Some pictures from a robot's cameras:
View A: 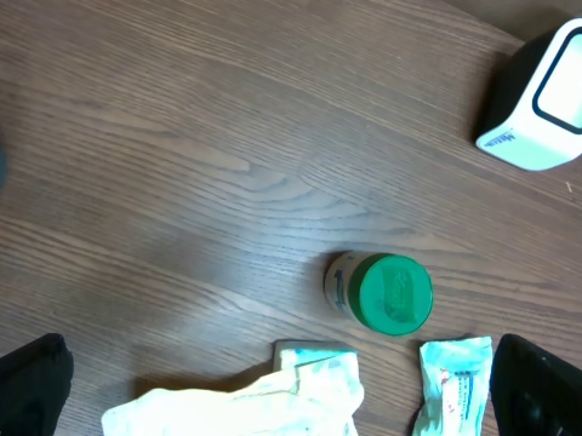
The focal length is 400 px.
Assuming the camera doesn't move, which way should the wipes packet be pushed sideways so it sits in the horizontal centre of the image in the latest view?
Left

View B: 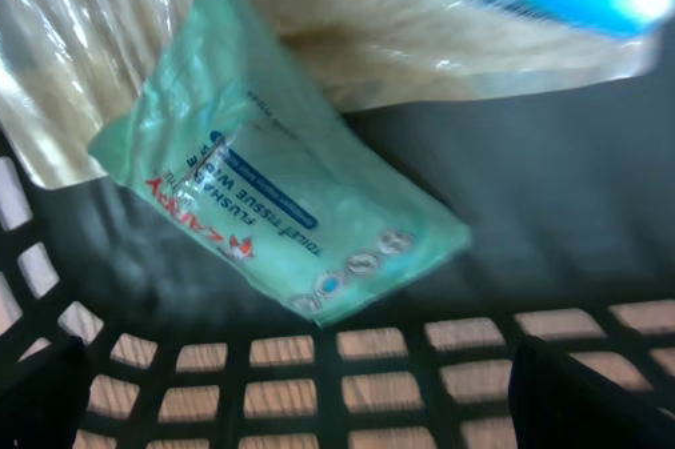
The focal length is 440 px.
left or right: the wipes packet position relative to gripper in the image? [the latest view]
Left

